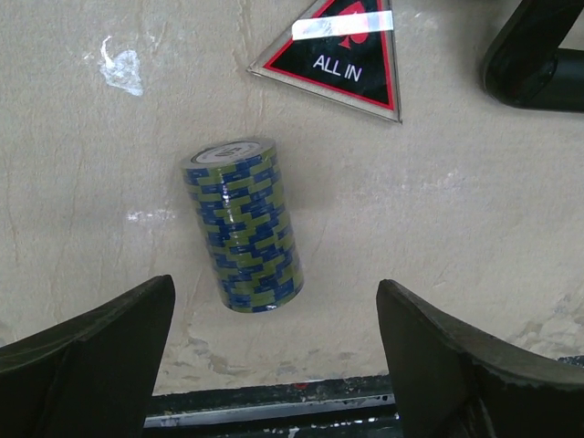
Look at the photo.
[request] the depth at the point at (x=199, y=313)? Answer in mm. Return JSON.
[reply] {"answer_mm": 213}
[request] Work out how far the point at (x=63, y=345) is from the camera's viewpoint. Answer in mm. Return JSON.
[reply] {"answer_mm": 82}
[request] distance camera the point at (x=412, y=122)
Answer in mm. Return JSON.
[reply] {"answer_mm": 181}
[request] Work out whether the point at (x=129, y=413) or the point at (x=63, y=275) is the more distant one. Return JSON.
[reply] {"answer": "point at (x=63, y=275)"}
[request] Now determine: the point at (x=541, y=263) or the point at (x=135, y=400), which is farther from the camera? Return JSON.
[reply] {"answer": "point at (x=541, y=263)"}
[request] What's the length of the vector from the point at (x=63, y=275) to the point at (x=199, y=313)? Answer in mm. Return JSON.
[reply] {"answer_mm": 70}
